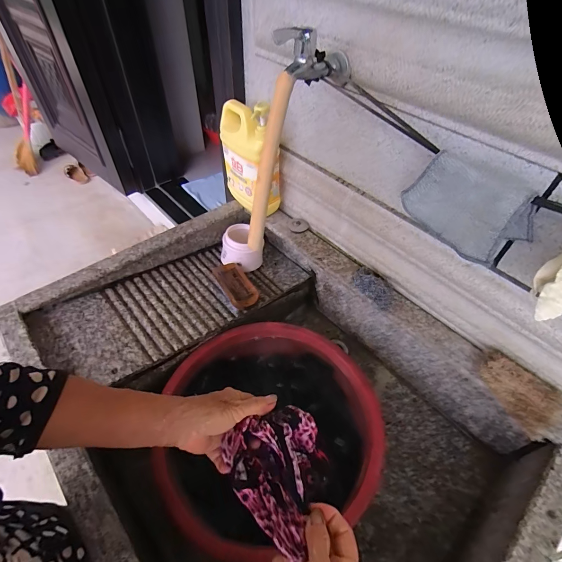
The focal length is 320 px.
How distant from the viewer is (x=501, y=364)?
1.608 ft

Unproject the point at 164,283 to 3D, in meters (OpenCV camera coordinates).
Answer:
(-0.253, 0.006, 0.706)

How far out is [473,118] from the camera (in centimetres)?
38.6

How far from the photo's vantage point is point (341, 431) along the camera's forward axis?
55.8 centimetres

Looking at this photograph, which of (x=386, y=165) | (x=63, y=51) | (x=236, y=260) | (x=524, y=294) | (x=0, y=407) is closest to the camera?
(x=0, y=407)

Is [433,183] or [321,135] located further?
[321,135]

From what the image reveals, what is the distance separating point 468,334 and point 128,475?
62.9 cm

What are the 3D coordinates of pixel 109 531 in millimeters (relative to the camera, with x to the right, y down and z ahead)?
(-195, 287, 371)

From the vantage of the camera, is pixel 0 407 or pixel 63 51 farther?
pixel 63 51

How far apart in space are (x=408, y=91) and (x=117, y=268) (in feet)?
1.927

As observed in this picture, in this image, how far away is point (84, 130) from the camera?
174.7 cm

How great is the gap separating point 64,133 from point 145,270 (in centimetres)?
175.9

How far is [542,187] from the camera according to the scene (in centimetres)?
38.6

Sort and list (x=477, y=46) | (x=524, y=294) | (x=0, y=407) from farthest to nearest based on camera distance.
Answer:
(x=524, y=294), (x=477, y=46), (x=0, y=407)

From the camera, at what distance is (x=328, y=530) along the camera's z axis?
32.9 centimetres

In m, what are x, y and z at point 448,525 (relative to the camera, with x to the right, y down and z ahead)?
(0.290, 0.422, 0.561)

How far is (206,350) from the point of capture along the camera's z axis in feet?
2.081

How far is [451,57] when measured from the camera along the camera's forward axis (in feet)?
1.236

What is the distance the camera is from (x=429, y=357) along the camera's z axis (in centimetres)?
64.2

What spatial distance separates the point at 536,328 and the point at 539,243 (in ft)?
0.404

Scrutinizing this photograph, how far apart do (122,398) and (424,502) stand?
561 millimetres

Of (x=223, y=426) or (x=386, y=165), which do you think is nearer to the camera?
(x=223, y=426)

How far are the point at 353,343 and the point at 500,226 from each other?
47.8cm
